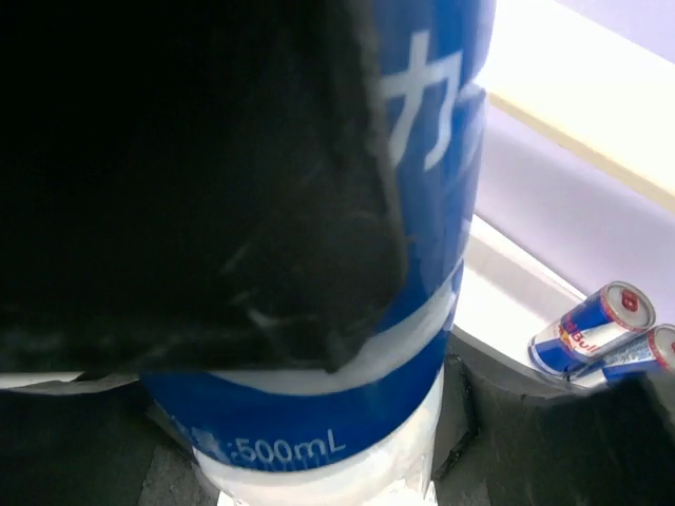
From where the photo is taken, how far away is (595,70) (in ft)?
1.04

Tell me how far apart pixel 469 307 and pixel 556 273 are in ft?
0.81

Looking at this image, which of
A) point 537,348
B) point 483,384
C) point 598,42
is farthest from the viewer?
point 537,348

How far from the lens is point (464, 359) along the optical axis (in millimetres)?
85

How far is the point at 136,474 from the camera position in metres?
0.06

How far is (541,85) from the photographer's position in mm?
281

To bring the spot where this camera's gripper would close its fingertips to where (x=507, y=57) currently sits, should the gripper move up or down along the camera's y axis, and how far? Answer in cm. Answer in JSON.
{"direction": "up", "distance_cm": 15.7}

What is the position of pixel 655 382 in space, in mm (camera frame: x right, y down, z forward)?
(25, 11, 33)

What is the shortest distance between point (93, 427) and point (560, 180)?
640 mm

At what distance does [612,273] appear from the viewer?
23.91 inches

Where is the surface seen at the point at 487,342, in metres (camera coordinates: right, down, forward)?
(0.166, 0.107, 0.484)

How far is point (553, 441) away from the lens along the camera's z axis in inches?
1.70

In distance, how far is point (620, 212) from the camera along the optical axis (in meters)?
0.55

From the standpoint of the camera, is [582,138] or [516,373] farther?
[582,138]

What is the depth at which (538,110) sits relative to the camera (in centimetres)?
26.5

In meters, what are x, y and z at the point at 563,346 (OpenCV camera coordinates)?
(0.234, 0.103, 0.442)

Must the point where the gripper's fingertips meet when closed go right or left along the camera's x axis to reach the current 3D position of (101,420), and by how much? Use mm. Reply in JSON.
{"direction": "left", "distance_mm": 25}

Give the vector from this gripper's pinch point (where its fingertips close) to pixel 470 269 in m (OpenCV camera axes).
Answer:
(0.171, 0.006, 0.400)

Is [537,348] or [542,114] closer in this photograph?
[542,114]

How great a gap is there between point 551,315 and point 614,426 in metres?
0.56

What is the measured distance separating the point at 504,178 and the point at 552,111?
1.273ft

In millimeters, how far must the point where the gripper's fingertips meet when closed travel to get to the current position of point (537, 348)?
409

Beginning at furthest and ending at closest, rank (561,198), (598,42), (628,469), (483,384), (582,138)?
(561,198), (598,42), (582,138), (483,384), (628,469)

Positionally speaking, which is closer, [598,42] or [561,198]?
[598,42]

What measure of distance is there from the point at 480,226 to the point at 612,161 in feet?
1.44

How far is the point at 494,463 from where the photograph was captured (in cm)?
5.8

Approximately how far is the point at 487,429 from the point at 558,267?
0.69 meters
